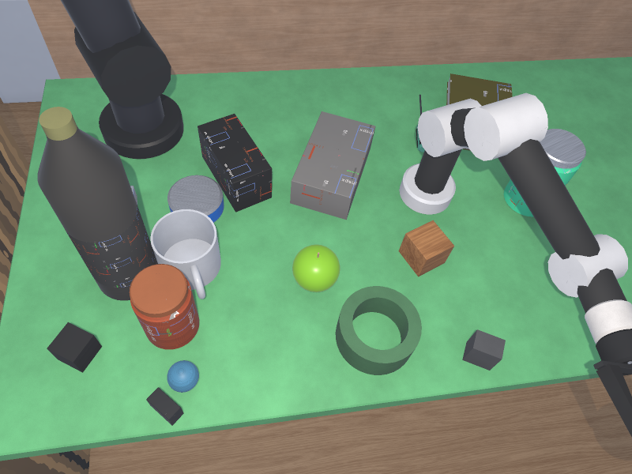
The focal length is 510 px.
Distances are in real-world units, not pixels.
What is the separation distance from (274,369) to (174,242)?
24.9 centimetres

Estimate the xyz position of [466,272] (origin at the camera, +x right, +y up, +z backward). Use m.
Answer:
(0.235, -0.056, -0.803)

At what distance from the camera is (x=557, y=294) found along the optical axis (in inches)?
31.29

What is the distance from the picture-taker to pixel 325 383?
2.268ft

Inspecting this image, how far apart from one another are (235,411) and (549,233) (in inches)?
18.71

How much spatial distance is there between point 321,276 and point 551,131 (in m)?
0.421

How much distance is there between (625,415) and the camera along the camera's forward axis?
578 mm

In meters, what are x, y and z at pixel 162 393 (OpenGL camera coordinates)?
(-0.191, -0.194, -0.640)

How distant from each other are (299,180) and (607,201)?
0.549 meters

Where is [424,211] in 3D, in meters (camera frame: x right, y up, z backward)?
(0.179, 0.042, -0.849)

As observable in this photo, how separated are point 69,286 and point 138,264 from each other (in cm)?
13.6

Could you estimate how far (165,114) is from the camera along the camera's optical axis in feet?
2.919

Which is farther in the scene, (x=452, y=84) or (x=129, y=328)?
(x=452, y=84)

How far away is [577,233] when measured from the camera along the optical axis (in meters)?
0.672

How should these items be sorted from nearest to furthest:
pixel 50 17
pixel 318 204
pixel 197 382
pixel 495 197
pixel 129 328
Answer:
1. pixel 197 382
2. pixel 129 328
3. pixel 318 204
4. pixel 495 197
5. pixel 50 17

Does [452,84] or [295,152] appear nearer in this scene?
[295,152]

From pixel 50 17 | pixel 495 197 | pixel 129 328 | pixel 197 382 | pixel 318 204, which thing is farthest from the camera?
pixel 50 17

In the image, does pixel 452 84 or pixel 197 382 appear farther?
pixel 452 84

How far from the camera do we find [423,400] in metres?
0.706

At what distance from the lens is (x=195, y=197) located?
799 mm

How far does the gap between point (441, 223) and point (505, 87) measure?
14.34 inches

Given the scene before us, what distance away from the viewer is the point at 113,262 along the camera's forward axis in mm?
647

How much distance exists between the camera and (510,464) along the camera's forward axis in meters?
1.470
